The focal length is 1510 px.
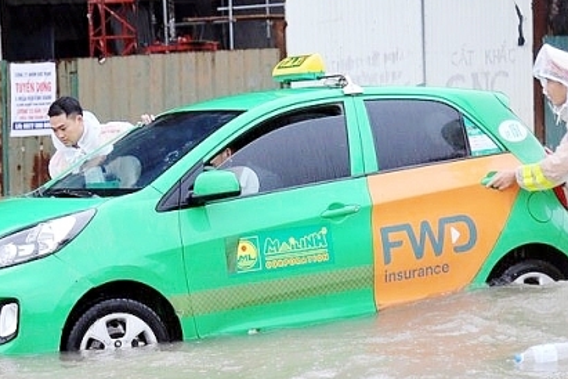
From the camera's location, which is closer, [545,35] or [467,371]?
[467,371]

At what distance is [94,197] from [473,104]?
7.97 ft

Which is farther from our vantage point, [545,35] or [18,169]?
[545,35]

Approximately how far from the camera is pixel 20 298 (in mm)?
7370

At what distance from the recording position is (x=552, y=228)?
29.1ft

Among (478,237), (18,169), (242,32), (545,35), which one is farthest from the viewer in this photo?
(242,32)

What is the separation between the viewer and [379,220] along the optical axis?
27.2 ft

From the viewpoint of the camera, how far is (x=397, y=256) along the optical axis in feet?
27.5

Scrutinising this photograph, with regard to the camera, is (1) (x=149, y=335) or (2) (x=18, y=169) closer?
(1) (x=149, y=335)

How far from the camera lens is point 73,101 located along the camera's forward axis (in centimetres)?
1003

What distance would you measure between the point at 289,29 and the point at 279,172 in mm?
10606

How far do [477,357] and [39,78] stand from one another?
37.8 ft

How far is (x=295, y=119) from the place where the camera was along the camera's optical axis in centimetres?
836

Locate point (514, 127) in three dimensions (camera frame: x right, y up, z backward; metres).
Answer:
(1.38, 0.37, -9.07)

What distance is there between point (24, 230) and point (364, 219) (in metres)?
1.88

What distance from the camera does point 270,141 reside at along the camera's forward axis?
825 centimetres

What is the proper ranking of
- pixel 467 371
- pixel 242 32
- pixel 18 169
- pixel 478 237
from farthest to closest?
pixel 242 32 > pixel 18 169 > pixel 478 237 > pixel 467 371

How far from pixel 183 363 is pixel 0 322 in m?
0.92

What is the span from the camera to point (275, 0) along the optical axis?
101 feet

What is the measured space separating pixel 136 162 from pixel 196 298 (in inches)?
36.6

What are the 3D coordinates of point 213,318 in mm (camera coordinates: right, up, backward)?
(-368, -674, -7858)

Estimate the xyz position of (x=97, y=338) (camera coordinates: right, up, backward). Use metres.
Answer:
(-0.94, -0.75, -7.55)

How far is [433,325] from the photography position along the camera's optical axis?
27.0 ft
